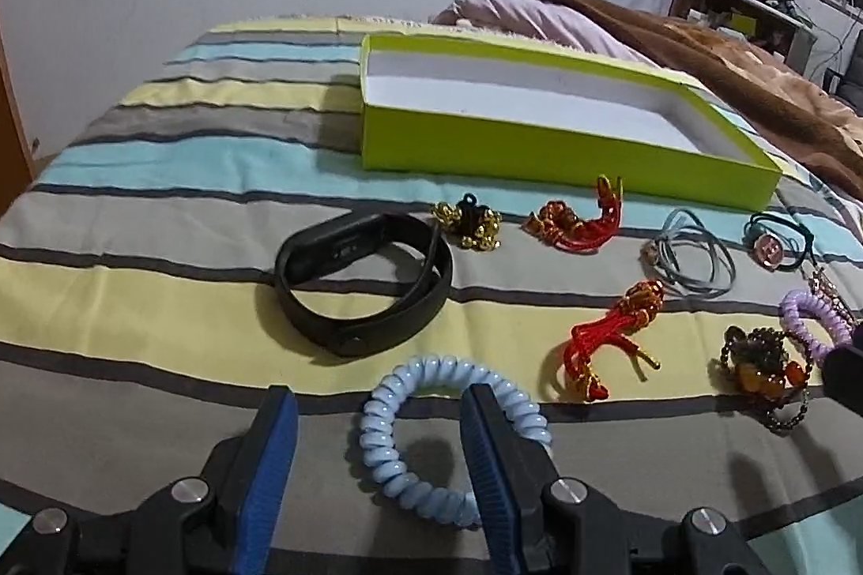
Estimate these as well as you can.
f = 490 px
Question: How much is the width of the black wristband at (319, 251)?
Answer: 6.4 cm.

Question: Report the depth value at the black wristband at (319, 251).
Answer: 17.8 cm.

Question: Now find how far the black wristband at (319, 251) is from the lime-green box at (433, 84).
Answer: 21.6 cm.

